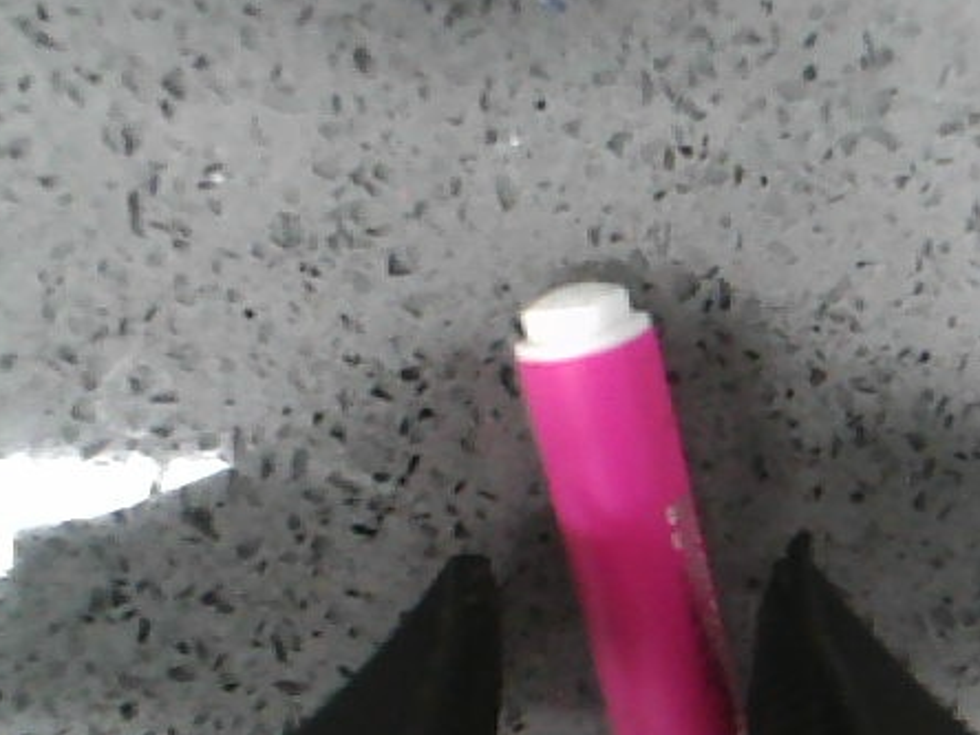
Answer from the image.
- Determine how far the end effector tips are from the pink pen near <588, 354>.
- Approx. 3 centimeters.
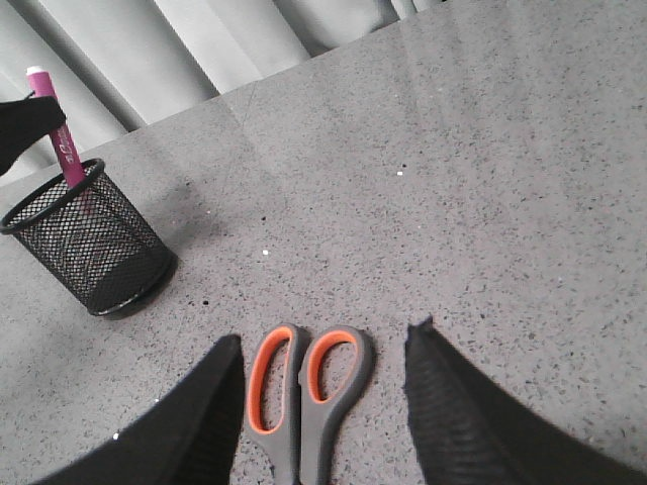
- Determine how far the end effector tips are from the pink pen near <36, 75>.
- Approx. 37 centimeters.
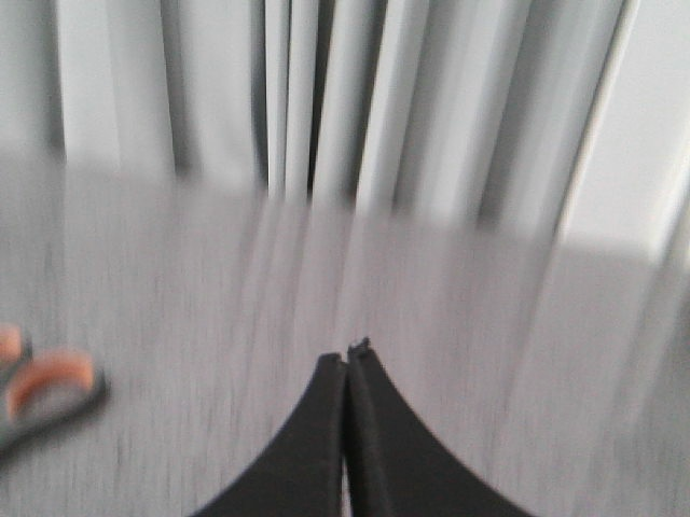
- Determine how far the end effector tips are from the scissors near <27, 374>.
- Approx. 21 centimeters.
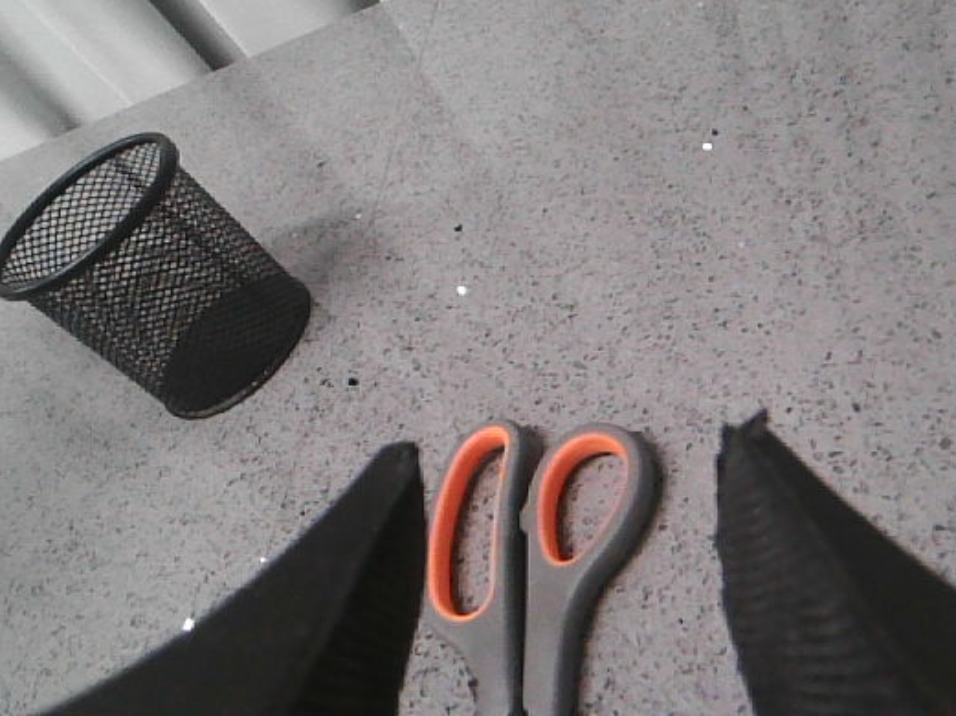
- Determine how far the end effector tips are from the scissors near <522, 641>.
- Approx. 16 centimeters.
